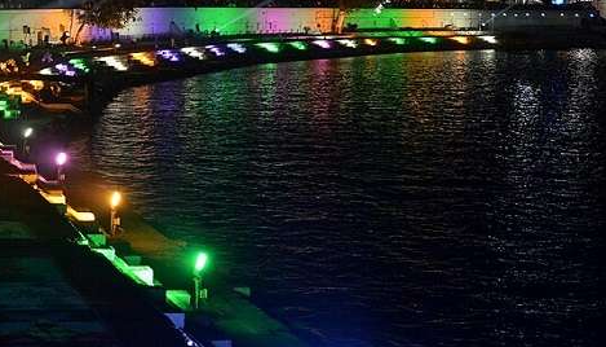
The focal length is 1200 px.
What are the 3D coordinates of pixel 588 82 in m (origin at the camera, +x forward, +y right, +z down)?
(64.82, 15.42, -4.92)

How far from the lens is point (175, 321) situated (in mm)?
13665

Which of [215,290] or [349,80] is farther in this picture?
[349,80]

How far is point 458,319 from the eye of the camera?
17.5m

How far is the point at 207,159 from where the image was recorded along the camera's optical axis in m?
33.2

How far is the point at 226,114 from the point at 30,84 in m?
7.15

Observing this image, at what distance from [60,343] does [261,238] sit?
446 inches

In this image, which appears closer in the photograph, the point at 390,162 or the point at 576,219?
the point at 576,219

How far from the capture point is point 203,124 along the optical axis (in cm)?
4117

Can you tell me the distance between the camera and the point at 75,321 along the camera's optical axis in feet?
40.2

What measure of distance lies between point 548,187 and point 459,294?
36.3ft

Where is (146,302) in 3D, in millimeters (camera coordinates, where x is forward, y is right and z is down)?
(13187, -1705, 1402)

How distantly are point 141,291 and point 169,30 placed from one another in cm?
6542

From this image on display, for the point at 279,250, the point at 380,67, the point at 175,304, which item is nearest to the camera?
the point at 175,304

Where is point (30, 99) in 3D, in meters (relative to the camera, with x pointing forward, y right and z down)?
(39.57, -8.94, -2.44)

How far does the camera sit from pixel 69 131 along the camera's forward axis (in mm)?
36879

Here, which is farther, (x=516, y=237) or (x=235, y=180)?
(x=235, y=180)

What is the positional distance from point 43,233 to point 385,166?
56.4 feet

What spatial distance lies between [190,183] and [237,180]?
1156mm

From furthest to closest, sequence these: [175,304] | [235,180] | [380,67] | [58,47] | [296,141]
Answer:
[380,67], [58,47], [296,141], [235,180], [175,304]

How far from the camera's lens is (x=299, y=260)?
20859 mm

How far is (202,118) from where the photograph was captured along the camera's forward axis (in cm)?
4317

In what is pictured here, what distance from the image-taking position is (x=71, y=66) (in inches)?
1990
